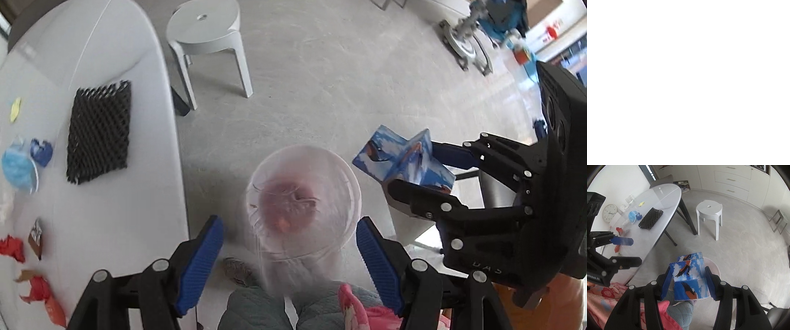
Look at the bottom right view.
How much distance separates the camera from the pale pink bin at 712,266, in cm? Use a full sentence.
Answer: Relative to the camera, the pale pink bin at 712,266 sits at a depth of 44.8 cm.
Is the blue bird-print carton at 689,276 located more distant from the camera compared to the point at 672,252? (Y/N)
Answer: N
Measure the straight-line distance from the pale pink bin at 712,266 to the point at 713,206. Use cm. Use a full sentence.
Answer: The segment joining the pale pink bin at 712,266 and the point at 713,206 has a length of 64.3 cm.
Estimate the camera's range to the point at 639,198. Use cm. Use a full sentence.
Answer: The point at 639,198 lies at roughly 69.3 cm from the camera.
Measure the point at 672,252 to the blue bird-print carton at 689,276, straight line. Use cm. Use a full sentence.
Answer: Measured in 3D, the distance from the point at 672,252 to the blue bird-print carton at 689,276 is 104.7 cm.
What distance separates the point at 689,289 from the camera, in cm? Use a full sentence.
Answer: From the look of it, the point at 689,289 is 9.9 cm from the camera.
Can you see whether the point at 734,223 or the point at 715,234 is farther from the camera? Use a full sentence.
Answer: Between the point at 734,223 and the point at 715,234, the more distant from the lens is the point at 734,223.
